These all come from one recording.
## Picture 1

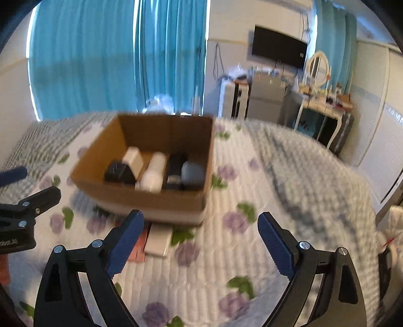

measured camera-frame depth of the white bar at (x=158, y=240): 236 mm
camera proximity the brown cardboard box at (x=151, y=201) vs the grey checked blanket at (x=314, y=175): The brown cardboard box
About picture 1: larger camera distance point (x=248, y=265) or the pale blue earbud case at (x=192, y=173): The pale blue earbud case at (x=192, y=173)
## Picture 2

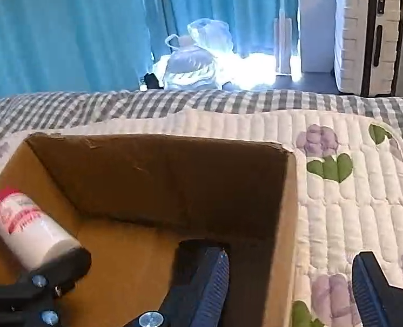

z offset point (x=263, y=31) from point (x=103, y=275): 1686 mm
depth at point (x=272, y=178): 202 mm
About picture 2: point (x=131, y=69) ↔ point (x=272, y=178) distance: 1867 mm
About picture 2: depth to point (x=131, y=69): 1917 mm
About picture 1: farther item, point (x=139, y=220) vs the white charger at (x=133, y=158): The white charger at (x=133, y=158)
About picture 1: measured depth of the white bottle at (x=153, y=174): 284 mm
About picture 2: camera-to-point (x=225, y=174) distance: 216 mm
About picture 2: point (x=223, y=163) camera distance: 209 mm
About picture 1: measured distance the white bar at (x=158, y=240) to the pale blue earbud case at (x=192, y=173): 141 mm
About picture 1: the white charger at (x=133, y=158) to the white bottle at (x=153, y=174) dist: 61 mm
